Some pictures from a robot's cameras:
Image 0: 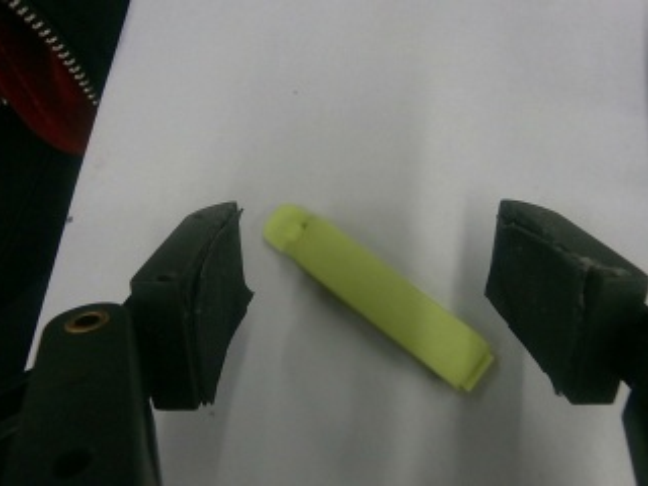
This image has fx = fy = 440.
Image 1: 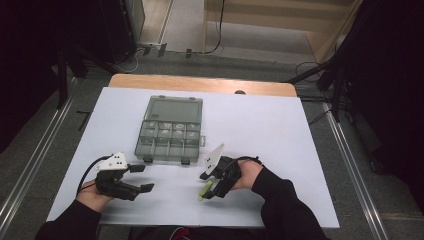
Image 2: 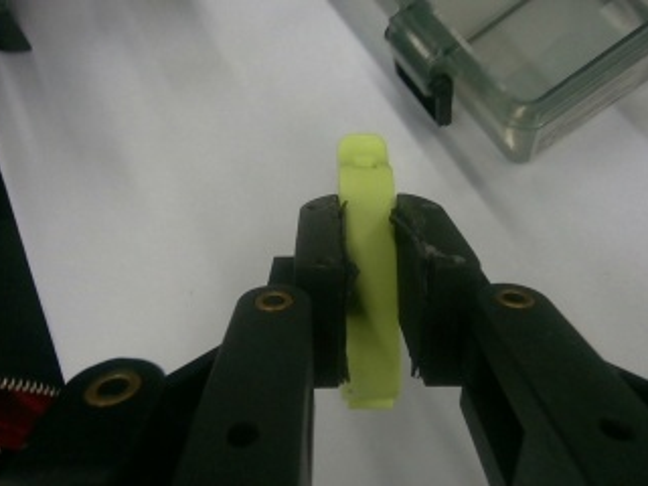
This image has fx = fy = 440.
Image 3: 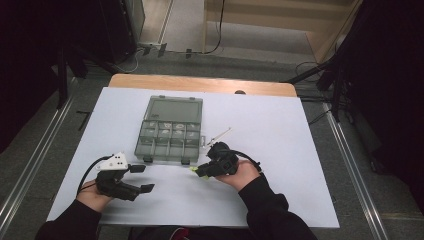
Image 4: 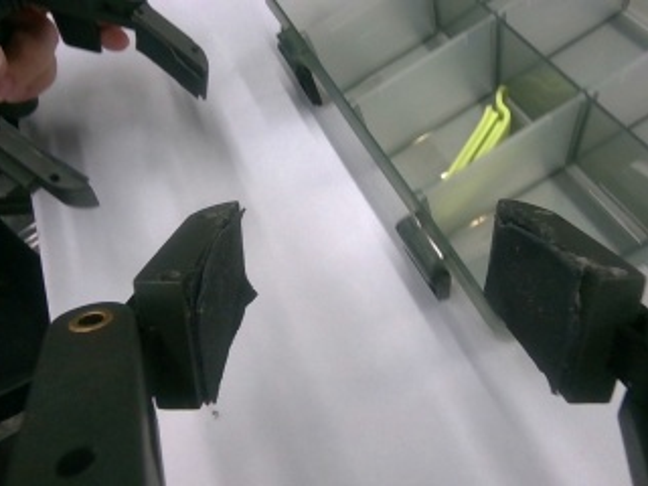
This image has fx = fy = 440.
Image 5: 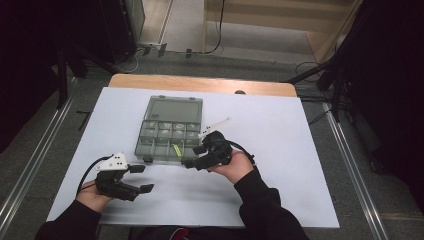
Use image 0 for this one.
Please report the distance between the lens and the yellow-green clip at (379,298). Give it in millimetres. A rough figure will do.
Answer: ~103 mm.
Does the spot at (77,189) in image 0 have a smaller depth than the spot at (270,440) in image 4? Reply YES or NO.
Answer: YES.
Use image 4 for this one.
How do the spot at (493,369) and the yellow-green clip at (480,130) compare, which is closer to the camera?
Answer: The spot at (493,369).
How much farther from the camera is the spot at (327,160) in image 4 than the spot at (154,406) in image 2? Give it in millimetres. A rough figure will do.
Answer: 158 mm.
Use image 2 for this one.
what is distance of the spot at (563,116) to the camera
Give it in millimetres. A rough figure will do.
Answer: ~106 mm.
